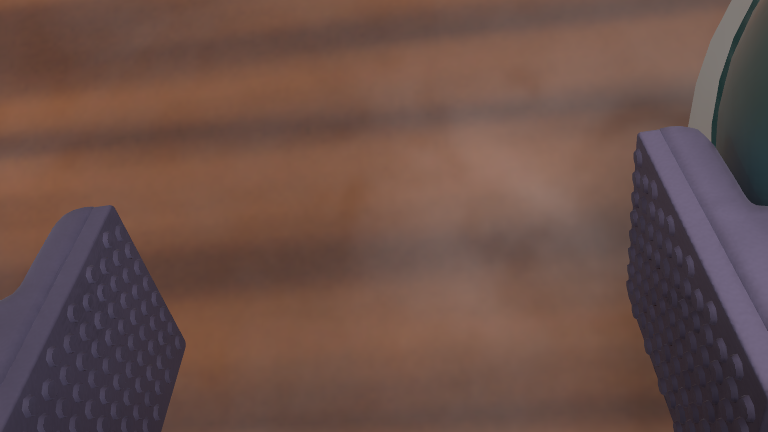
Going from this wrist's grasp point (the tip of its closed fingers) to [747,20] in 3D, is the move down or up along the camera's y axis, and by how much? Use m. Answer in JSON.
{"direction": "up", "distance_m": 0.040}

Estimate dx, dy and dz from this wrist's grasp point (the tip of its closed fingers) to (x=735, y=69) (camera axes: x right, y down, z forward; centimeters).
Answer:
(5.7, -3.0, -1.6)

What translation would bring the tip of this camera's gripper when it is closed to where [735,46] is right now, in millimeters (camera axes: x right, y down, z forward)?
(60, -35, -10)

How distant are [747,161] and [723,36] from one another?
0.032m

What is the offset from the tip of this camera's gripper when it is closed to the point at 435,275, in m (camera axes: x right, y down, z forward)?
(0.014, 0.010, 0.066)

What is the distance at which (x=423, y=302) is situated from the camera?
196 millimetres

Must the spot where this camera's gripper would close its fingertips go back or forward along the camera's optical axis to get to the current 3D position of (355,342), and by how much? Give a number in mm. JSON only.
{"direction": "forward", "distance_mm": 65}

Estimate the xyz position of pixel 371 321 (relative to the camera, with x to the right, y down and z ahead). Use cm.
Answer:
(-0.3, 2.9, 19.7)

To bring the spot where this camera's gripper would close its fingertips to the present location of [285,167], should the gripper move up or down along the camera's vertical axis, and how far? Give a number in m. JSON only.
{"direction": "up", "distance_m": 0.021}

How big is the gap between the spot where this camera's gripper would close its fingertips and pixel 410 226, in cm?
7.2

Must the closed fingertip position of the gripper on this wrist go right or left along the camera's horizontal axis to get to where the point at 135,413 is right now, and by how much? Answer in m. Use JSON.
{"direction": "left", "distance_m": 0.042}

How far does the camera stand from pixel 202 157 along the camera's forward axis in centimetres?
21.8

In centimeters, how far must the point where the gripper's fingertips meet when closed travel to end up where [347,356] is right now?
7.3

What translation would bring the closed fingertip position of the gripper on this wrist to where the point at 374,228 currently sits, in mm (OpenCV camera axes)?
(-3, -3, 73)

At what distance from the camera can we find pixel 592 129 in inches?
7.93

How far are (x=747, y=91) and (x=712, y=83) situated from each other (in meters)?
0.017

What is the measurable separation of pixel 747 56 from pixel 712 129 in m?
0.014

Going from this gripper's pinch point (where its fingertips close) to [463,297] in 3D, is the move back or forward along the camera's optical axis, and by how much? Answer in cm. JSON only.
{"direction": "forward", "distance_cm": 6.4}

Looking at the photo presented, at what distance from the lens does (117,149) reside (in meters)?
0.223

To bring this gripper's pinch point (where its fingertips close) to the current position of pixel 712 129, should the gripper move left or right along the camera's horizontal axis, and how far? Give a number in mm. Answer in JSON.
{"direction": "right", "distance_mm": 55}
